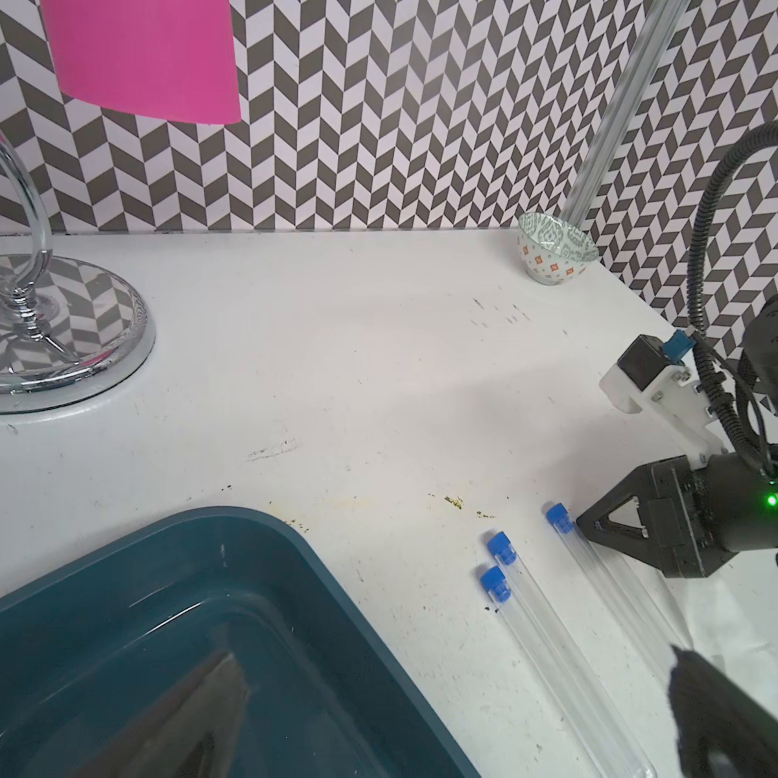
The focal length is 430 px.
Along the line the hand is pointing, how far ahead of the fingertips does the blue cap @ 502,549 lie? 17 cm
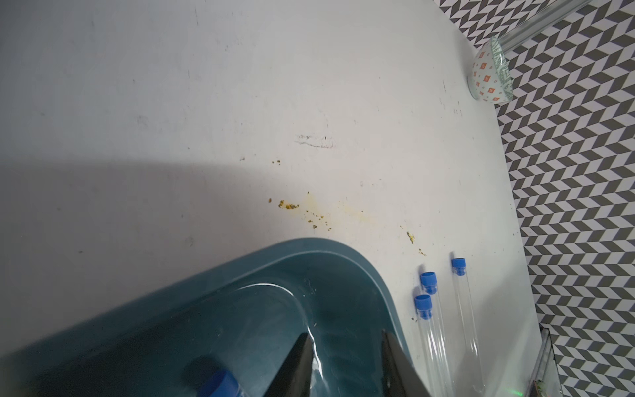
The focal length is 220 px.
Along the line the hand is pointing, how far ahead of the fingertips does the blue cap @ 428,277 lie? 12 cm
